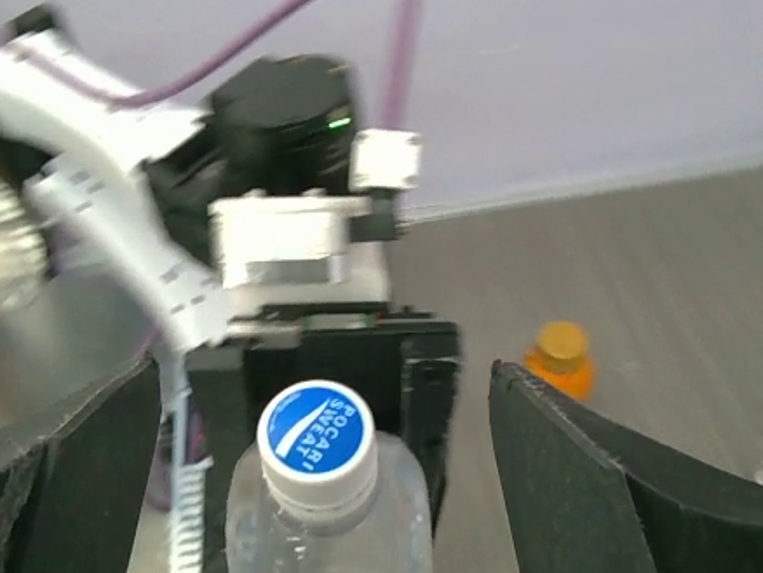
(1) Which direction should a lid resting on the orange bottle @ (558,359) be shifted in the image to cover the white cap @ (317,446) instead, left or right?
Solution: left
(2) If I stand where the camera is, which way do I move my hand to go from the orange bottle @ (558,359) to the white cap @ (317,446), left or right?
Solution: left
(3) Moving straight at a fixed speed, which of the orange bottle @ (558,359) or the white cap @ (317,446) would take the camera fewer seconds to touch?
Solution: the white cap
